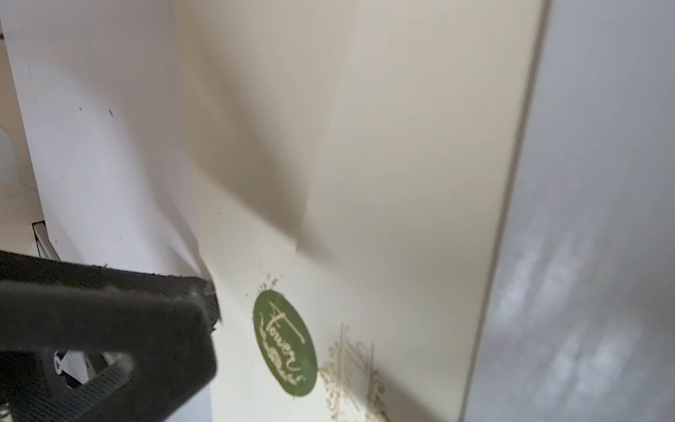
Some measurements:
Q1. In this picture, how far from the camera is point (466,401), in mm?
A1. 84 mm

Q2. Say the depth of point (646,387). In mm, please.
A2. 62 mm

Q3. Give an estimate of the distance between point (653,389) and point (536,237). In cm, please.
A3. 2.4 cm

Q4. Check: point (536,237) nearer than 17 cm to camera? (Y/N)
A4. Y

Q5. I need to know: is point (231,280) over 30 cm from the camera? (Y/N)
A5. N

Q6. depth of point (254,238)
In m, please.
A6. 0.129 m

